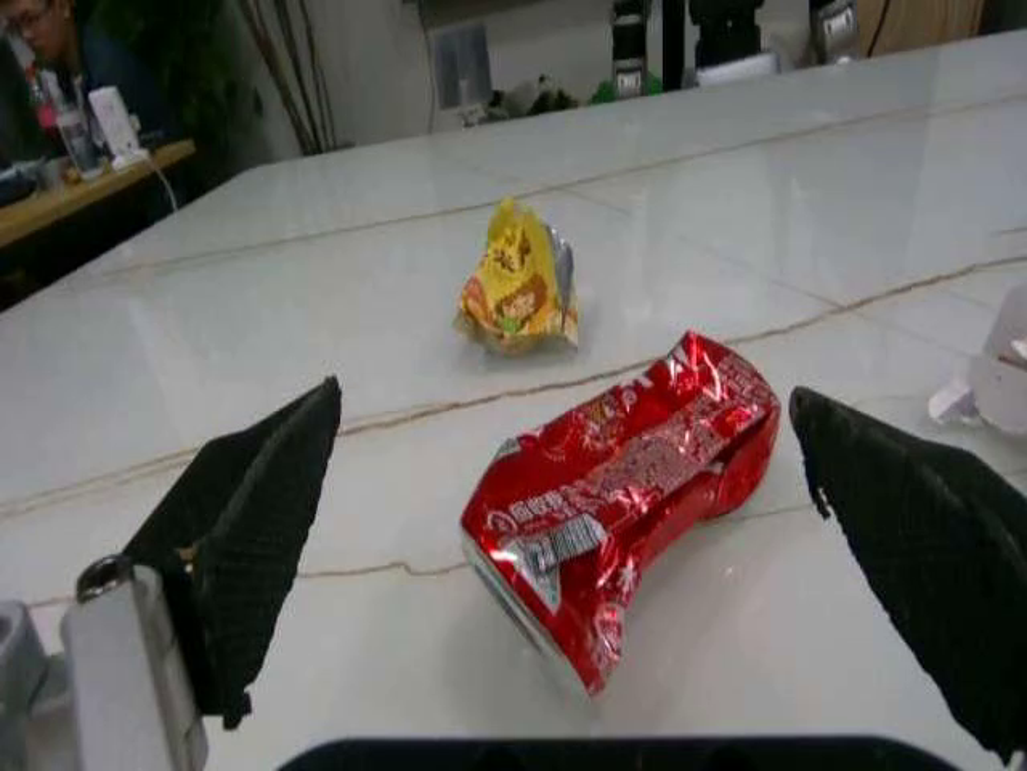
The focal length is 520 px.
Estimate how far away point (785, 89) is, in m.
0.615
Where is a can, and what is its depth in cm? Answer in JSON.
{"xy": [634, 490], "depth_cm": 16.6}
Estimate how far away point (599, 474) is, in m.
0.177
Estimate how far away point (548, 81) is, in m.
2.064
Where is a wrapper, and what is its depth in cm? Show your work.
Pixel: (517, 285)
Endpoints: (470, 276), (572, 276)
Size in pixels = 572 - 470 = 102 px
True size ~ 6.3 cm
Depth = focal length * true size / size in pixels = 520 * 6.3 / 102 = 32.1 cm
